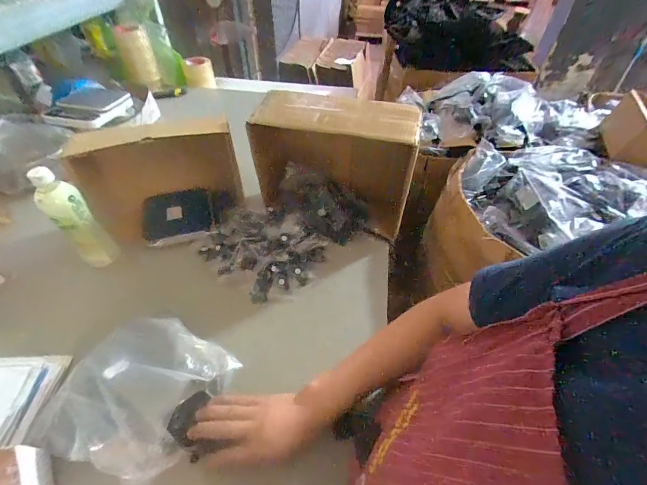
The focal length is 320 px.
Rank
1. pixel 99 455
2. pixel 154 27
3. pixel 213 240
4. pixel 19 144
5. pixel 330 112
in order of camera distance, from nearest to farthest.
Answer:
pixel 99 455 → pixel 330 112 → pixel 213 240 → pixel 19 144 → pixel 154 27

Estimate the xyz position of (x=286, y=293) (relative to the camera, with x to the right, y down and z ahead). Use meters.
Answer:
(-0.071, 0.097, 0.610)

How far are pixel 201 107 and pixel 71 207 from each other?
3.522ft

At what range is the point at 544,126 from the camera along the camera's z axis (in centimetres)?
84.2

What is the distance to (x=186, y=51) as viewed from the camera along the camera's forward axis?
2.073 metres

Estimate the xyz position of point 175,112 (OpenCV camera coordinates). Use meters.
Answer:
(-0.680, -0.599, 1.469)

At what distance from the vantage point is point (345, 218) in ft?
2.294

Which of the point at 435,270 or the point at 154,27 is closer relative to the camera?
the point at 435,270

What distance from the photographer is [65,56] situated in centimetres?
133.7

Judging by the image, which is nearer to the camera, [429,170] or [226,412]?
[226,412]

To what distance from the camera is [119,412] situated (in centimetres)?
42.0

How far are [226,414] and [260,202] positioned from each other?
44.1cm

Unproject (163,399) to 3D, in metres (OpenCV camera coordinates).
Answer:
(-0.221, 0.216, 0.442)

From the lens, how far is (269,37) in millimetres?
2233

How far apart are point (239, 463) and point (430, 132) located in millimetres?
821

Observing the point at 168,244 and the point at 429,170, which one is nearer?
the point at 168,244

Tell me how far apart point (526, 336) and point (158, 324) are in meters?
0.494

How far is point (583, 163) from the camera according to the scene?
0.717 metres

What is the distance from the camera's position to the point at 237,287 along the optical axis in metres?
0.623

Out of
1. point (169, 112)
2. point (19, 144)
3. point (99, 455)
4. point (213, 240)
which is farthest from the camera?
point (169, 112)

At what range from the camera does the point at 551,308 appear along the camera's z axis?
0.713ft

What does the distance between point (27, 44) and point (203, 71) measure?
0.699m

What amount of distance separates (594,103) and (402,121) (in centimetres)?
88.1
